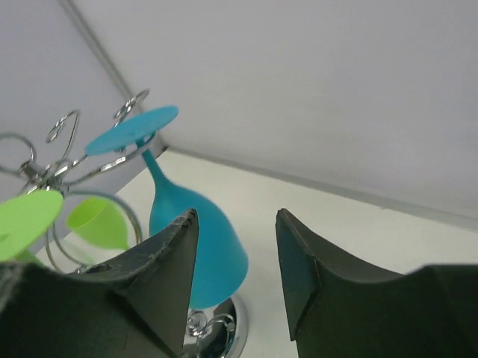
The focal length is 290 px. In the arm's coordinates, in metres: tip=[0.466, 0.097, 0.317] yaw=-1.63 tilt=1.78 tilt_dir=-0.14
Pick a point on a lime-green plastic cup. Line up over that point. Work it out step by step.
Lime-green plastic cup: pixel (95, 220)
Spot straight below the gripper: below the image
Gap right in the image ≈ -0.315 m
Gap up in the image ≈ 0.237 m
Image right, in the arm's axes = (cos(yaw), sin(yaw)) = (cos(-1.63), sin(-1.63)) = (-0.059, -0.998)
Image up, in the arm's axes = (-sin(yaw), cos(yaw)) = (0.998, -0.059)
Move = gap right × image right + gap up × image up = -0.315 × (-0.059, -0.998) + 0.237 × (0.998, -0.059) = (0.255, 0.300) m
Target = tip + move = (0.466, 0.097) + (0.255, 0.300) = (0.721, 0.397) m
Length of the move = √(0.255² + 0.300²) = 0.394 m
Lined up before moving (within 0.02 m)? 0.394 ≥ 0.02, so no
